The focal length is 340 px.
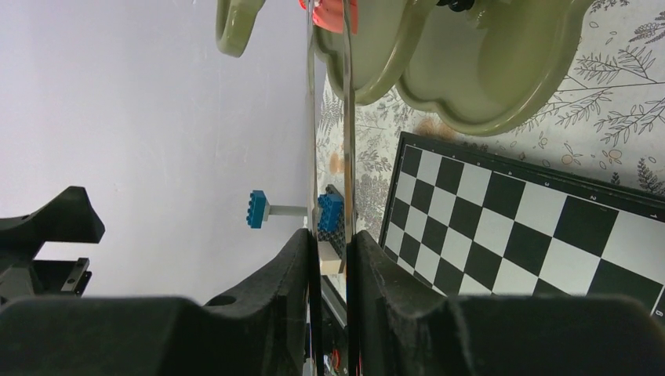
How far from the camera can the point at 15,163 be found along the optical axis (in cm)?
61.6

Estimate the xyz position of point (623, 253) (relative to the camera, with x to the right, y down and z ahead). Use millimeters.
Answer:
(191, 41, 222)

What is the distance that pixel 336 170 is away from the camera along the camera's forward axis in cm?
67.8

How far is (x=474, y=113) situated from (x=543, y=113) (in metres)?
0.071

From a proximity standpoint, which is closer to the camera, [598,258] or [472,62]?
[598,258]

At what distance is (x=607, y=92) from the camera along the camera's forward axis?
0.251m

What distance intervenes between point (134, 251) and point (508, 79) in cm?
78.6

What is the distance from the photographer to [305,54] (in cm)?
75.8

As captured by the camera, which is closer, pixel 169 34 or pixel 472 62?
pixel 472 62

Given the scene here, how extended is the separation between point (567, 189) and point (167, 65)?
69.5 cm

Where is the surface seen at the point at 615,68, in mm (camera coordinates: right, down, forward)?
(206, -91, 247)

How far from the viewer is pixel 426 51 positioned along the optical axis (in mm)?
430

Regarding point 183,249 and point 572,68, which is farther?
point 183,249

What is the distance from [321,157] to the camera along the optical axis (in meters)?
0.749

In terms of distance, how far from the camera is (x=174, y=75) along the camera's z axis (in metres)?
0.673

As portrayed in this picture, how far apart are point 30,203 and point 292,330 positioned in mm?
811

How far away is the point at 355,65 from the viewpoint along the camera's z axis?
0.321 metres
